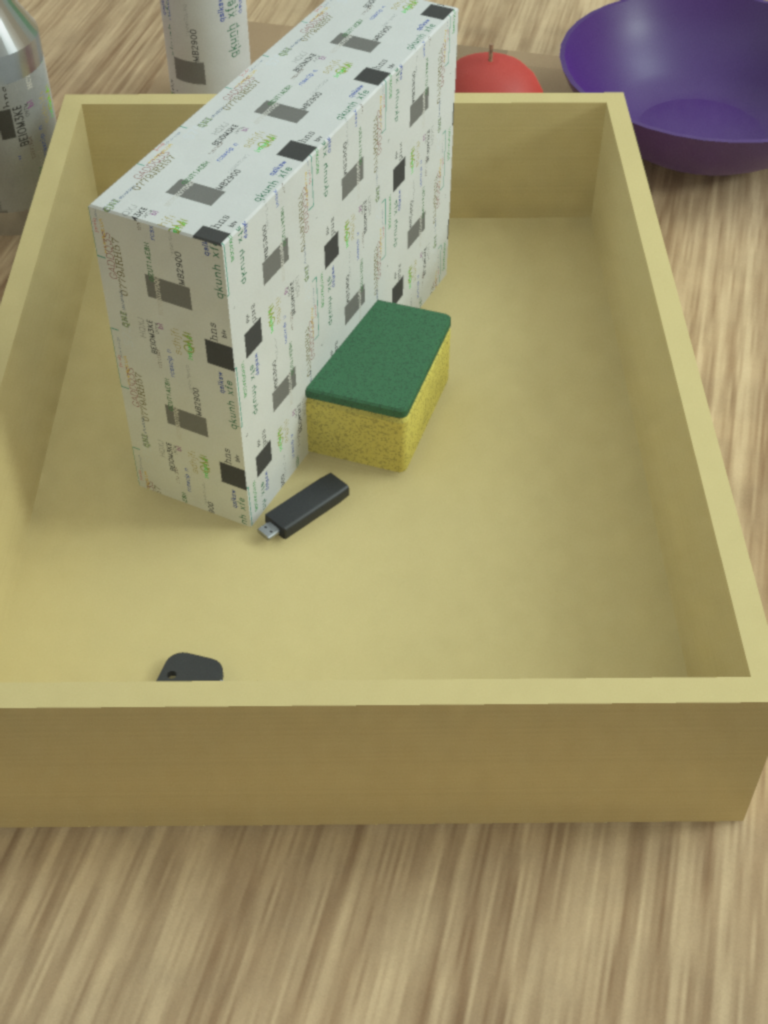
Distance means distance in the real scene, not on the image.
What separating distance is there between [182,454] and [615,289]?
25.1 cm

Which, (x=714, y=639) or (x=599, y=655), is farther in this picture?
(x=599, y=655)

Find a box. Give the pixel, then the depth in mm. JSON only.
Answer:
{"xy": [276, 243], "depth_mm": 522}

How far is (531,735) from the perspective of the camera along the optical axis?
45.1 cm

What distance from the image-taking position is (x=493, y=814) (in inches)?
19.19

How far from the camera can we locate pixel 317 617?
0.556 meters

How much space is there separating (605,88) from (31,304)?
1.374 feet

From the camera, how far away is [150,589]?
0.566m

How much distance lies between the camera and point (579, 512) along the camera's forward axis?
0.598 meters

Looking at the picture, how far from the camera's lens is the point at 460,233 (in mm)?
749

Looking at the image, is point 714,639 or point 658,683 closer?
point 658,683

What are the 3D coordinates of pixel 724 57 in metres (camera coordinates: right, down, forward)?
(0.220, -0.293, 0.858)

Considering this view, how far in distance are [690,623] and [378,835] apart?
0.151 metres

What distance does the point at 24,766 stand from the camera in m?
0.461

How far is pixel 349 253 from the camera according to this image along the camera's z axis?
59.1 cm

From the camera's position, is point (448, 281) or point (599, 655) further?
point (448, 281)

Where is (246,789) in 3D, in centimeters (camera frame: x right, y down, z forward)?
(-4.9, 9.9, 47.3)

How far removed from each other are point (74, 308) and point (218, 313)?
0.672 ft
